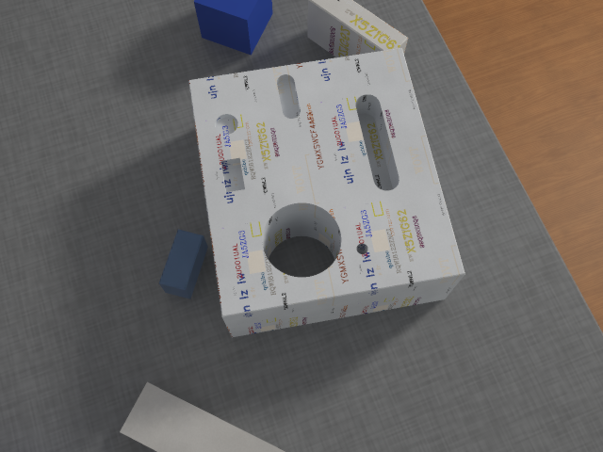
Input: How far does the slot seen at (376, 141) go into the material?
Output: Around 1 in.
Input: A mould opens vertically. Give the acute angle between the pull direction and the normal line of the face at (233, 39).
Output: Around 90°.
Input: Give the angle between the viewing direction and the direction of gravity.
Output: Around 21°.
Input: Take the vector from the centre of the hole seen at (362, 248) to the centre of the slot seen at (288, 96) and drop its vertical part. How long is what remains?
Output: Around 4 in.
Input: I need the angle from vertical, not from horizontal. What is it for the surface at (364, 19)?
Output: Around 90°.
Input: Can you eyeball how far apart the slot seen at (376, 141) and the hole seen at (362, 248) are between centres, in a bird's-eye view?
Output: Around 3 in.
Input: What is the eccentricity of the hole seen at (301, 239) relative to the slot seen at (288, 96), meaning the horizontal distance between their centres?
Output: Around 4 in.
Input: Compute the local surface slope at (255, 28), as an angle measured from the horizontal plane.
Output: Around 90°.
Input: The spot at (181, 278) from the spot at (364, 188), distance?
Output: Around 5 in.
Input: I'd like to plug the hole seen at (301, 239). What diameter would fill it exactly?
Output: Around 2 in.
